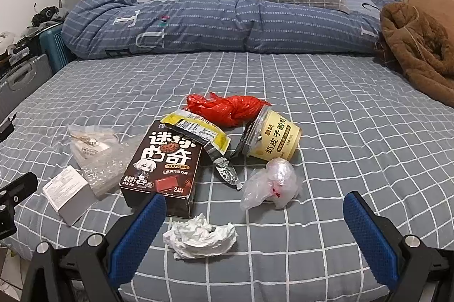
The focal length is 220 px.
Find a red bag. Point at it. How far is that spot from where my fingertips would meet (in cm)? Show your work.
Where the fingertips would meet: at (258, 194), depth ≈ 12.9 cm
Red bag: at (232, 111), depth ≈ 39.7 cm
Ahead = object depth - fingertip depth = 39.7 - 12.9 = 26.8 cm
Right of the fingertips ≈ -4.5 cm
Down from the fingertips ≈ -7.7 cm
Straight-line distance = √(ahead² + right² + down²) = √(26.8² + (-4.5)² + (-7.7)²) = 28.2 cm
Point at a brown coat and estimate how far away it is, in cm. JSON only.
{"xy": [422, 65], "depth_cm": 61.5}
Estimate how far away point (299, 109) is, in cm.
48.7
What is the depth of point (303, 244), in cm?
23.9
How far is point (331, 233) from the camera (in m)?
0.251
